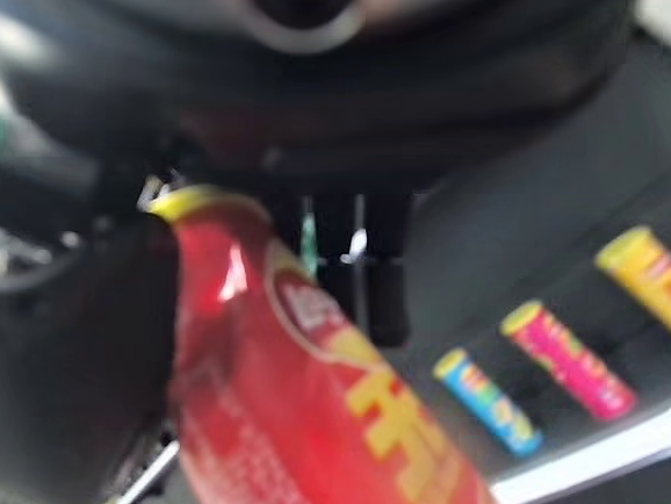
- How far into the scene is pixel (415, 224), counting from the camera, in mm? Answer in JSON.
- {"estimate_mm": 788}
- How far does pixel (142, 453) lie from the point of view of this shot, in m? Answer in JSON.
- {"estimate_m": 0.070}
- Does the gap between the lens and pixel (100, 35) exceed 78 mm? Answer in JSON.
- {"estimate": false}
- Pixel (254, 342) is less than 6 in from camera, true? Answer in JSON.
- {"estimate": true}
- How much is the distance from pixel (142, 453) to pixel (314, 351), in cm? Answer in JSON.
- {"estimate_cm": 4.1}
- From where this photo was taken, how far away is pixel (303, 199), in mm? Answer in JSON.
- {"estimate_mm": 108}
